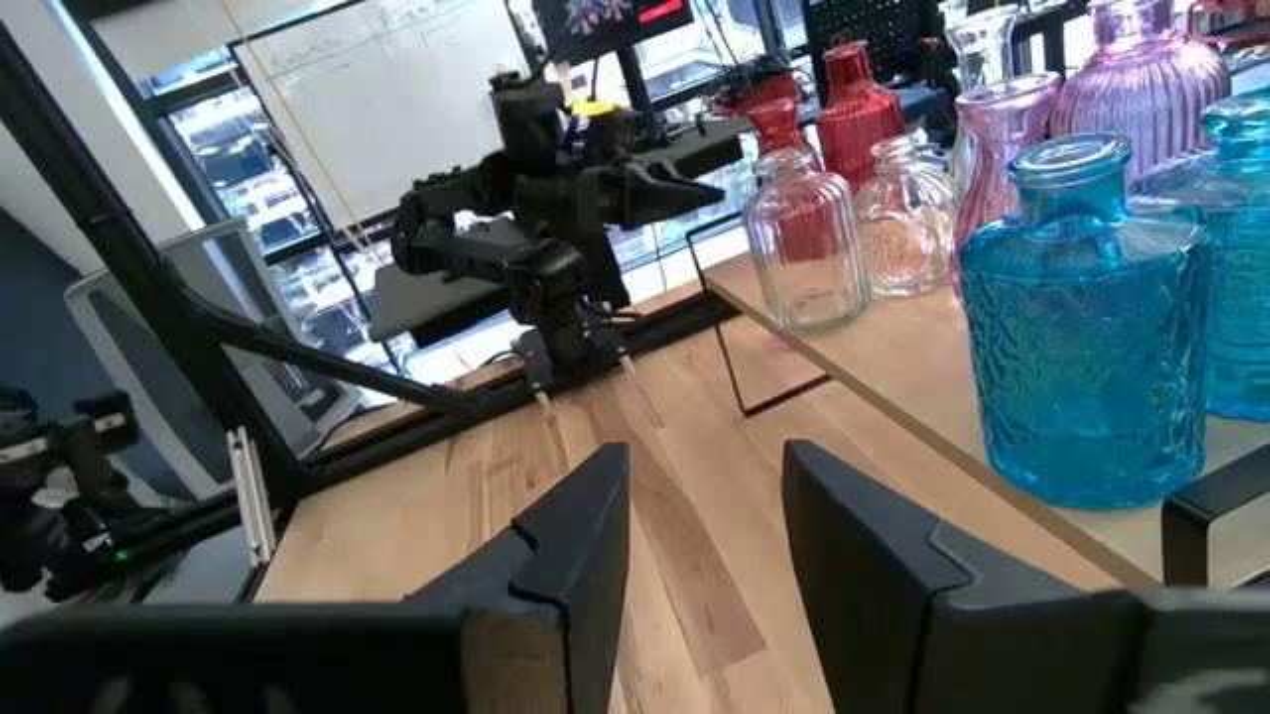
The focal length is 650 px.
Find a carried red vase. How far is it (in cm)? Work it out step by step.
Position in the image: (862, 119)
Opposite edges: (816, 123), (900, 108)
Size in the image = sqrt((900 - 816)^2 + (123 - 108)^2) = 85 px
Physical size: about 5.7 cm
Distance from the camera = focal length * physical size / size in the image = 650 * 5.7 / 85 = 43.6 cm
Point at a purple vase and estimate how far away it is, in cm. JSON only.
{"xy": [1003, 110], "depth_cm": 25.4}
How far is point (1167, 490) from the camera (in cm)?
19.6
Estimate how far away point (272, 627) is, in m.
0.035
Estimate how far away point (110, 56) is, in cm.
282.4
